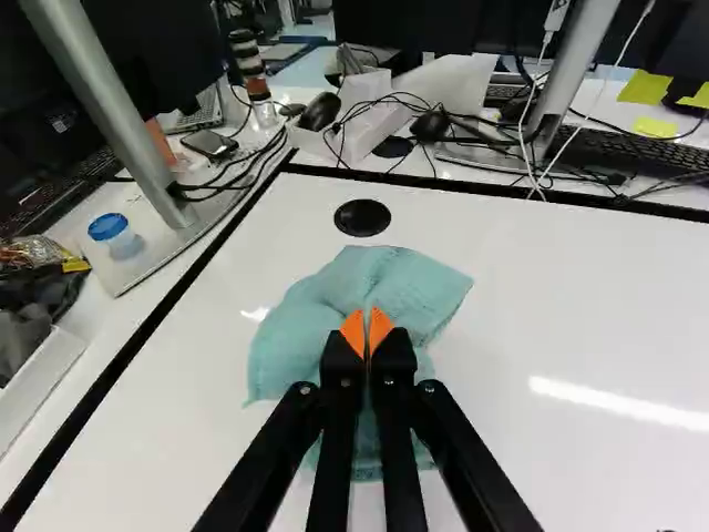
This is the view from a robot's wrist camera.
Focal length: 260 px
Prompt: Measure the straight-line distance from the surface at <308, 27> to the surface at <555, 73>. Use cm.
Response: roughly 686.4 cm

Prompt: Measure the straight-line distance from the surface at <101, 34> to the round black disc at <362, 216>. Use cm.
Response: roughly 41.7 cm

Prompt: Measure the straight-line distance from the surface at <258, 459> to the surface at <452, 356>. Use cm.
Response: roughly 21.7 cm

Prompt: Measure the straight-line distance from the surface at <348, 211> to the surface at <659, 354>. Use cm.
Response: roughly 40.5 cm

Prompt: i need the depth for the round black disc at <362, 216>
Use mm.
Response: roughly 404 mm

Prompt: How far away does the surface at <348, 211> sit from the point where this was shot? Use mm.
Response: roughly 413 mm

